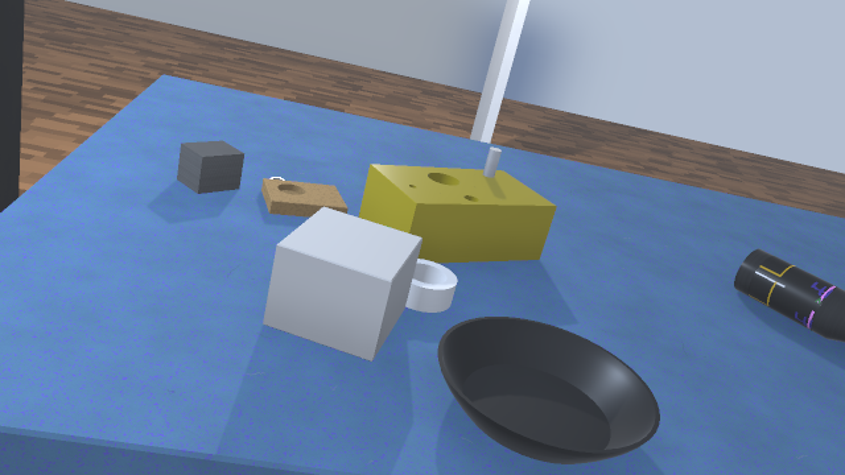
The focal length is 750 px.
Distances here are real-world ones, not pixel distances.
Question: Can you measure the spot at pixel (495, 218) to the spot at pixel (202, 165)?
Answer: 24.9 cm

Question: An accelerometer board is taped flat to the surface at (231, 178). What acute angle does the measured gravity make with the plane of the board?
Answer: 0 deg

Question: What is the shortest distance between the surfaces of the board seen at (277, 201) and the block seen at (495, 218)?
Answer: 1.2 cm

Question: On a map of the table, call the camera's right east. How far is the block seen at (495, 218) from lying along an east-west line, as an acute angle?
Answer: 30 deg

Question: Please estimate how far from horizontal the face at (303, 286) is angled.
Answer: 90 deg

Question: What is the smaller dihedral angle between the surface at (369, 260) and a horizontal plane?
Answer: 0 deg

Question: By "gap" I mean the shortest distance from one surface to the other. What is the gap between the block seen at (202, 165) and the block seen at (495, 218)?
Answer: 10.9 cm

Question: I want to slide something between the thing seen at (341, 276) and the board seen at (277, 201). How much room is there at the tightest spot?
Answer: 11.1 cm

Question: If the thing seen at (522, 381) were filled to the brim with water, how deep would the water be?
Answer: 2.4 cm

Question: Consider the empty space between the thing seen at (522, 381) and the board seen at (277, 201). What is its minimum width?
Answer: 20.6 cm

